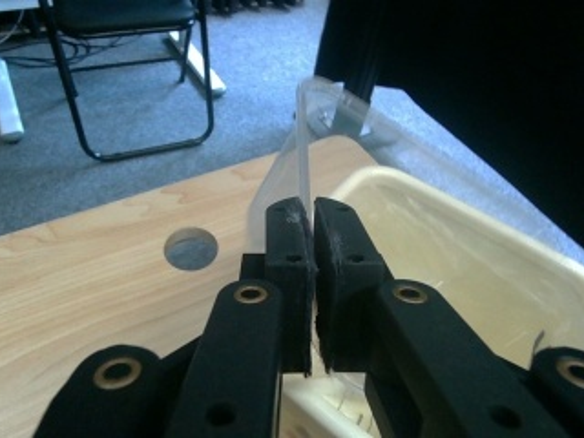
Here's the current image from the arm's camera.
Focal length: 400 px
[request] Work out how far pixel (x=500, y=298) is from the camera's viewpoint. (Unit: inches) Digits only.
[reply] 10.0
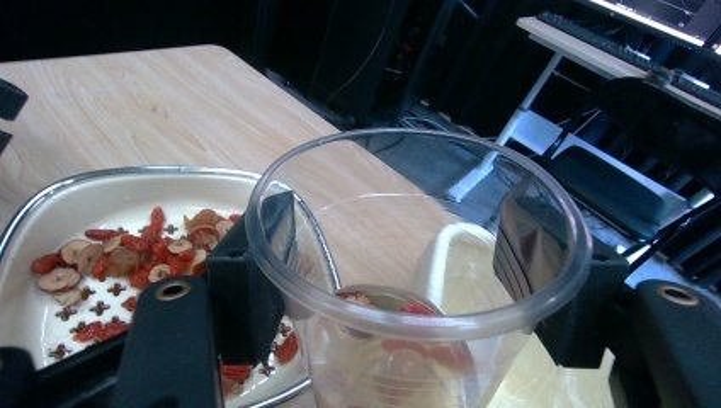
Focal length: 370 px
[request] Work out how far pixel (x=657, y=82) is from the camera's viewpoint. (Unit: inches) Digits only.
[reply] 42.8
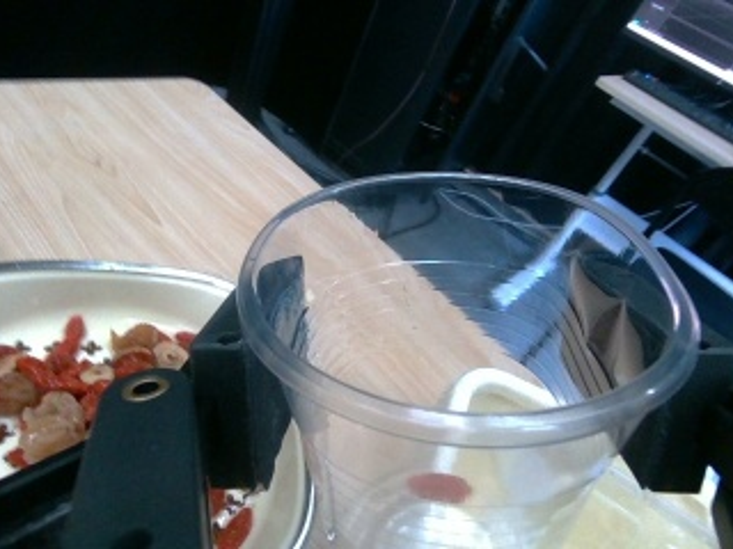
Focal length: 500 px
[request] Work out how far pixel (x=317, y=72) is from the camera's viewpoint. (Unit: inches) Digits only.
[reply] 62.8
